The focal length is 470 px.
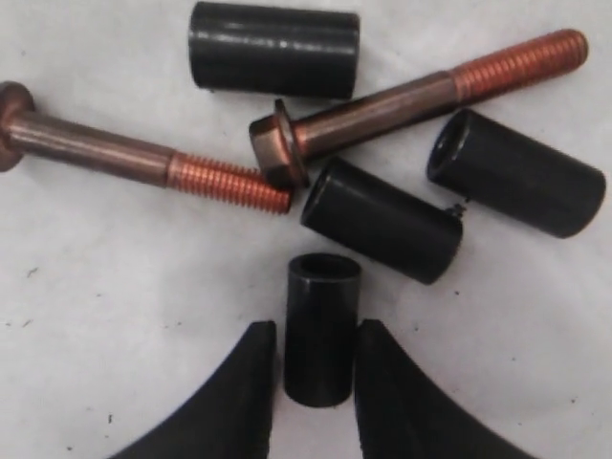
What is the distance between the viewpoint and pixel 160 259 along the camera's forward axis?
0.121m

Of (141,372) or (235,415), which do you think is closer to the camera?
(235,415)

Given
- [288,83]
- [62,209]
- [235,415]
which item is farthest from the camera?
[62,209]

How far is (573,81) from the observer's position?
0.106 meters

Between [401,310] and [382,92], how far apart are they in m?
0.057

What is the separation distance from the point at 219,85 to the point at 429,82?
0.045 m

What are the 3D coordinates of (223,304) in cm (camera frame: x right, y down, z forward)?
(-2.3, 2.6, 12.5)

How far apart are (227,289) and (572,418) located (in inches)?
4.09

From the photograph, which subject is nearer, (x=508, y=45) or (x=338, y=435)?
(x=508, y=45)

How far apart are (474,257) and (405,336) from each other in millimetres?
28

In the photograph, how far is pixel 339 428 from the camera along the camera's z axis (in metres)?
0.136

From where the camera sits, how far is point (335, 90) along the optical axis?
0.322ft

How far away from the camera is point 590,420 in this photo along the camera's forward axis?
134 mm

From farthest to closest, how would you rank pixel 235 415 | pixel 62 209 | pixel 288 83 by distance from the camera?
pixel 62 209 > pixel 288 83 > pixel 235 415

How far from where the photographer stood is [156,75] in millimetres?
107

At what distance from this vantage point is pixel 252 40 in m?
0.092

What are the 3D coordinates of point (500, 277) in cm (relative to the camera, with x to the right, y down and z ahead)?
(4.9, 1.8, 12.1)

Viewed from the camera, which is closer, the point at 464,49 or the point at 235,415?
the point at 235,415

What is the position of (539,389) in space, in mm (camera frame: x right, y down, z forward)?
(63, 50, 131)

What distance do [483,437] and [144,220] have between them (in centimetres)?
8.8

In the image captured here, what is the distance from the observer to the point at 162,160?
0.350 feet

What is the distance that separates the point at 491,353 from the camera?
12.8 centimetres

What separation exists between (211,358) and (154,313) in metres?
0.020
